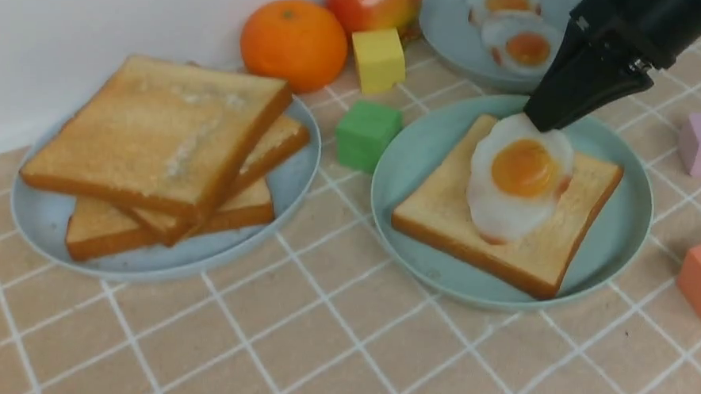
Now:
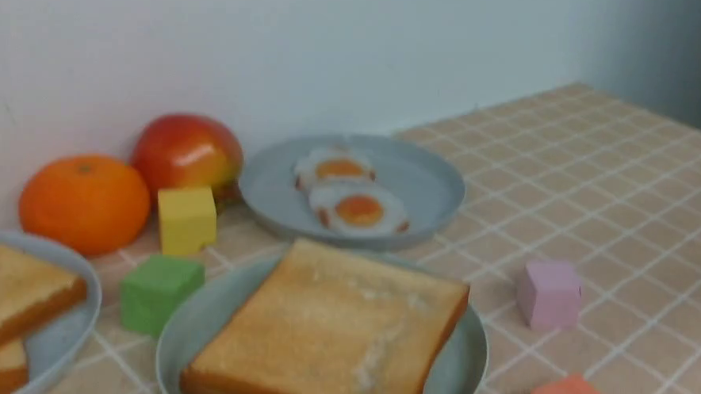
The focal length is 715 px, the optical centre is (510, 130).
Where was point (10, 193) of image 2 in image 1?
[230, 35]
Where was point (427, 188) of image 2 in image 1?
hidden
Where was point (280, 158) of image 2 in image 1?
out of view
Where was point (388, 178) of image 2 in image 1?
[554, 10]
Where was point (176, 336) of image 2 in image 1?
[383, 175]
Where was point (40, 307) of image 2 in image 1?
[275, 150]
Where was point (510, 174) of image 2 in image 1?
hidden
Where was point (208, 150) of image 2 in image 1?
out of view
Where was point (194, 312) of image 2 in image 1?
[395, 153]
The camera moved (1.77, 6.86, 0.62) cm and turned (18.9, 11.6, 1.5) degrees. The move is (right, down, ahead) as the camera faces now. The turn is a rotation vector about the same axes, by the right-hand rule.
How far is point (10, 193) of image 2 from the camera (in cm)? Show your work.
Same point in image 1: (230, 35)
Lens distortion: small
Corrected for the turn = (230, 35) rotated by (-18.9, -11.6, -1.5) degrees = (40, 287)
Shift in y = 287 - 193 = 94 px
Pixels from centre = 287 - 130 = 157 px
Depth = (focal length * move down - pixels from centre * move ahead) / shift = (715 * 6.86 - 157 * 0.62) / 94 = (4904.9 - 97.34) / 94 = 4807.56 / 94 = 51.1 cm
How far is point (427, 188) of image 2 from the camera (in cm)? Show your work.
Same point in image 1: hidden, so can't triangulate
Depth by eye: about 67.6 cm
